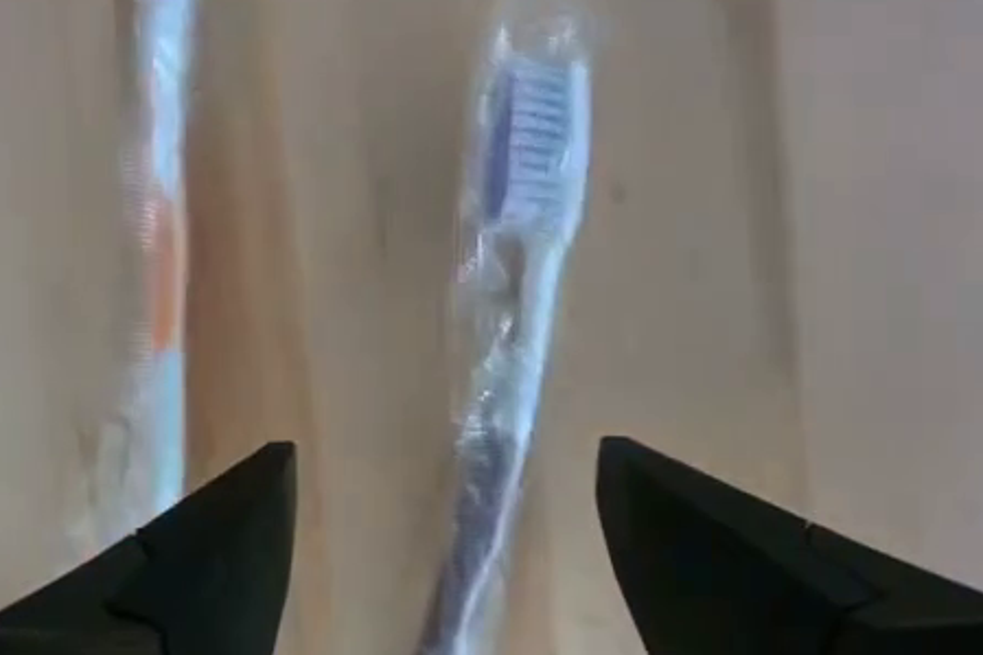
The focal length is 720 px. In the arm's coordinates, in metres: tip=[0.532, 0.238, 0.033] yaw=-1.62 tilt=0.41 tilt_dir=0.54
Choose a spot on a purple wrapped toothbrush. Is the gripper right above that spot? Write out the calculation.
Purple wrapped toothbrush: at (495, 342)
Where the gripper would land: (481, 449)
Gap right in the image: about 0.003 m
Gap up in the image: about 0.020 m
Image right, in the arm's axes = (cos(yaw), sin(yaw)) = (cos(-1.62), sin(-1.62)) = (-0.049, -0.999)
Image up, in the arm's axes = (-sin(yaw), cos(yaw)) = (0.999, -0.049)
Move = gap right * image right + gap up * image up = 0.003 * (-0.049, -0.999) + 0.020 * (0.999, -0.049) = (0.020, -0.004) m
New position = tip + move = (0.532, 0.238) + (0.020, -0.004) = (0.552, 0.234) m
Distance to move = sqrt(0.020^2 + (-0.004)^2) = 0.02040 m
Lined up (within 0.02 m)? 0.02040 >= 0.02, so no
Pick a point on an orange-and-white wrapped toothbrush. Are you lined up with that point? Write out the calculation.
Orange-and-white wrapped toothbrush: at (154, 228)
Where the gripper would land: (481, 449)
Gap right in the image: about -0.066 m
Gap up in the image: about 0.044 m
Image right, in the arm's axes = (cos(yaw), sin(yaw)) = (cos(-1.62), sin(-1.62)) = (-0.049, -0.999)
Image up, in the arm's axes = (-sin(yaw), cos(yaw)) = (0.999, -0.049)
Move = gap right * image right + gap up * image up = -0.066 * (-0.049, -0.999) + 0.044 * (0.999, -0.049) = (0.047, 0.064) m
New position = tip + move = (0.532, 0.238) + (0.047, 0.064) = (0.579, 0.302) m
Distance to move = sqrt(0.047^2 + 0.064^2) = 0.079 m
Lined up (within 0.02 m)? 0.079 >= 0.02, so no
